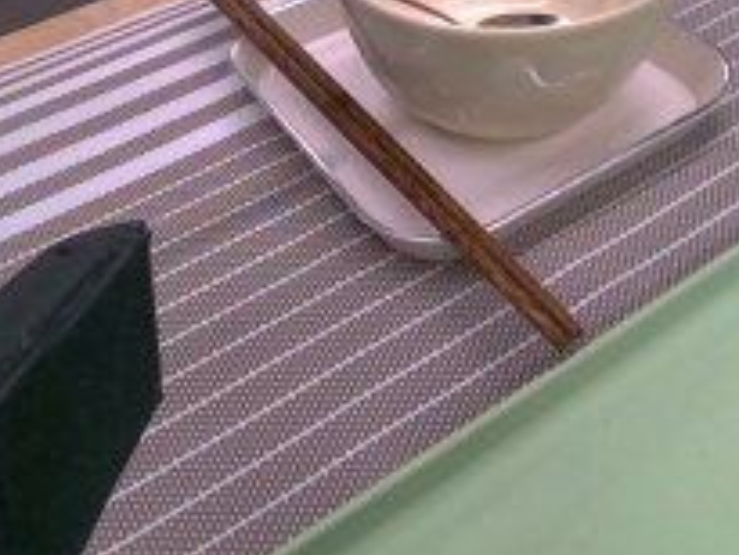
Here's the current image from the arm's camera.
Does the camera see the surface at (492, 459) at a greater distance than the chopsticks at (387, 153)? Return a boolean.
false

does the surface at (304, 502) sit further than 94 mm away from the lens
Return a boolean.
true

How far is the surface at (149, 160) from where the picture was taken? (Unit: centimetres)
29.6 cm, roughly.

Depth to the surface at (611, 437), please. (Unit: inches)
8.1 in.

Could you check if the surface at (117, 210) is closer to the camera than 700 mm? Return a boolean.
true

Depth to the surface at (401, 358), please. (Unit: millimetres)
Somewhere near 230 mm.

